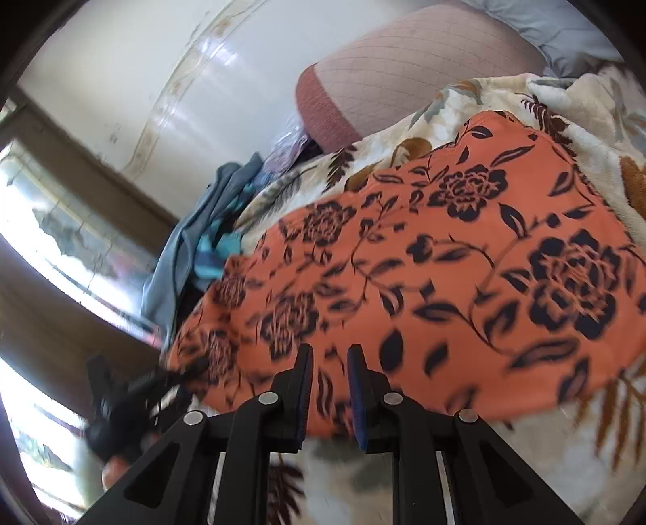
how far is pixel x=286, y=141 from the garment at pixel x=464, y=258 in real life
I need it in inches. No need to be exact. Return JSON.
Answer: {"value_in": 22}
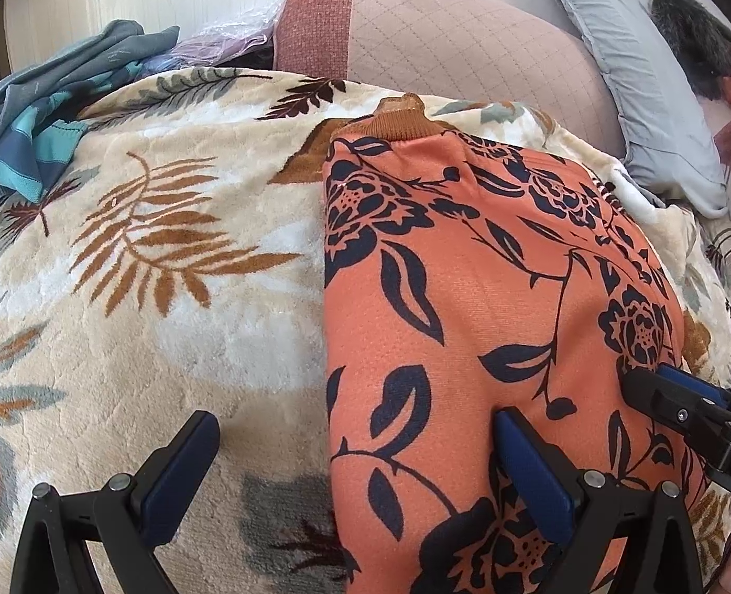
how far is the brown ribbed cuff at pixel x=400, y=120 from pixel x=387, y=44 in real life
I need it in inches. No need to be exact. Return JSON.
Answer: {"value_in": 10}
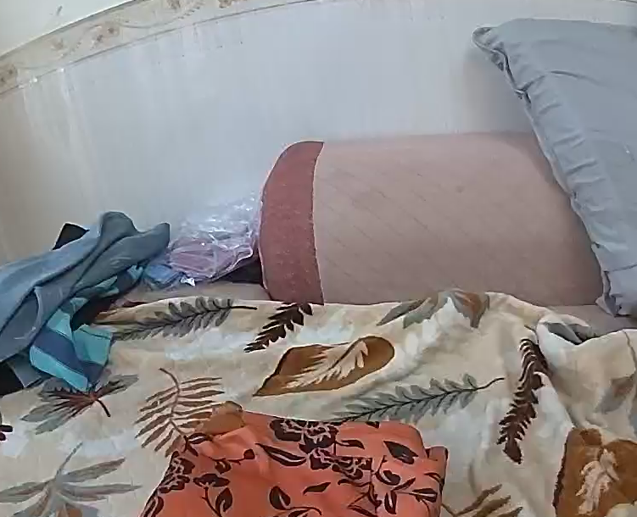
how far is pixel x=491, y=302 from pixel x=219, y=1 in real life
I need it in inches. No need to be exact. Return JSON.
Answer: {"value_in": 31}
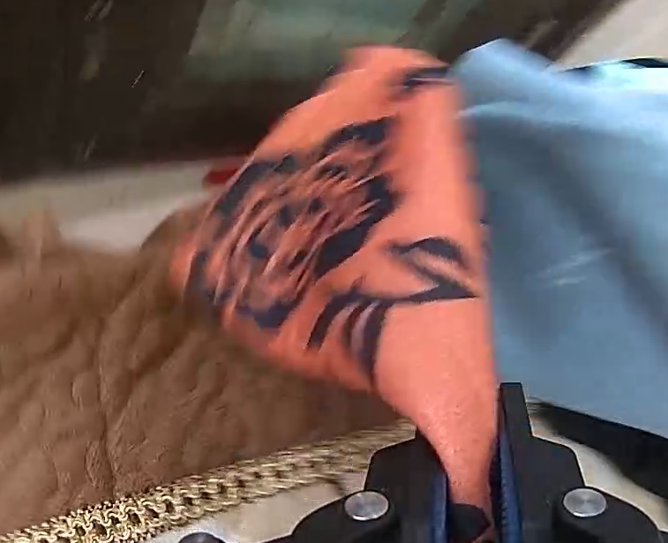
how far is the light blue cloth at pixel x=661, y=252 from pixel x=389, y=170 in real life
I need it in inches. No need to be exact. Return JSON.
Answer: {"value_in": 5}
